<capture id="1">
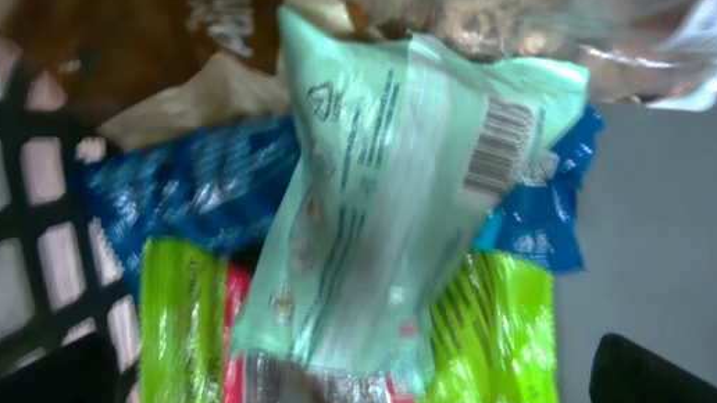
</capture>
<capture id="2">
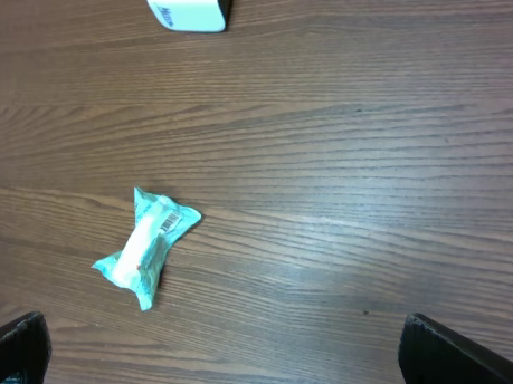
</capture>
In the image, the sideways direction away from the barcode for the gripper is right.
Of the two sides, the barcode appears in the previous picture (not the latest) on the right.
